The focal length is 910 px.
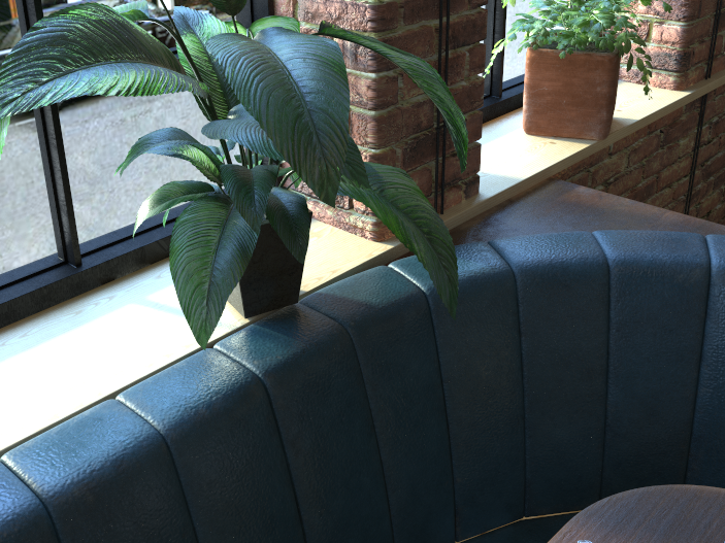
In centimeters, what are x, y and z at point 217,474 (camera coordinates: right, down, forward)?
(-19, 27, 122)

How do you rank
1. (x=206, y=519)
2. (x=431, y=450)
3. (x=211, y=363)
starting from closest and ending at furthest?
(x=206, y=519), (x=211, y=363), (x=431, y=450)

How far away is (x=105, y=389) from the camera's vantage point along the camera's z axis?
1.25 metres

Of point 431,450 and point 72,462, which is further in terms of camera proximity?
point 431,450

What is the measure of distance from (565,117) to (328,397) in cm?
105

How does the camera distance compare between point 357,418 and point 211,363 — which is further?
point 357,418

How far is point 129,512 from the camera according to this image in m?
1.13

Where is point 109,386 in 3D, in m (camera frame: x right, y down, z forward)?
(-0.35, 0.16, 1.26)

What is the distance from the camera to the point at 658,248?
1.61 metres

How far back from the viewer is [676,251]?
5.25ft

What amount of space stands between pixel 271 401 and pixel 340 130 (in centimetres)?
44

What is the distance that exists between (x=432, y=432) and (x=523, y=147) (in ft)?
2.68

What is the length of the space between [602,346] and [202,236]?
760mm

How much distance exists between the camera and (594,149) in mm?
2104

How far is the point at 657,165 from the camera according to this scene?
2.48 meters

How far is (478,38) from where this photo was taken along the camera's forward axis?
5.50 feet

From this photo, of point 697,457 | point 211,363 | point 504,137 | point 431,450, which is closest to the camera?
point 211,363

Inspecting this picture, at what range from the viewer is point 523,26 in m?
2.05

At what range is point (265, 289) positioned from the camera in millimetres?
1389

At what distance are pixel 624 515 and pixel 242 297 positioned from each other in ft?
2.03

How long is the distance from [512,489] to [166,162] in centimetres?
85

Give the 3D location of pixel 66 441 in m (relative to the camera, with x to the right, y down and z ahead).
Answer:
(-0.37, 0.21, 1.15)

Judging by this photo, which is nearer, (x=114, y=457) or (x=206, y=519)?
(x=114, y=457)
